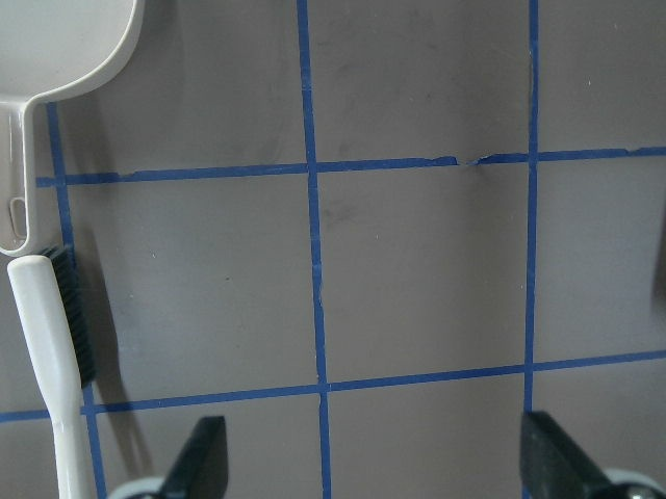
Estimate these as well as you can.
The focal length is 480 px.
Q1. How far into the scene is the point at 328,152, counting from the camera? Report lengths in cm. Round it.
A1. Around 49 cm.

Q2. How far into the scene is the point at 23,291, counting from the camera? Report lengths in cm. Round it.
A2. Around 42 cm.

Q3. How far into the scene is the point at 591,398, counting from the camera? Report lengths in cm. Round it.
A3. Around 56 cm.

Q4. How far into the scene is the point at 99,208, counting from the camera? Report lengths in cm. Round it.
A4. Around 47 cm.

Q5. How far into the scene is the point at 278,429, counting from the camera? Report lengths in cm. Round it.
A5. Around 52 cm.

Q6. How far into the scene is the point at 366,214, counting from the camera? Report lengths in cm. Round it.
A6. Around 50 cm.

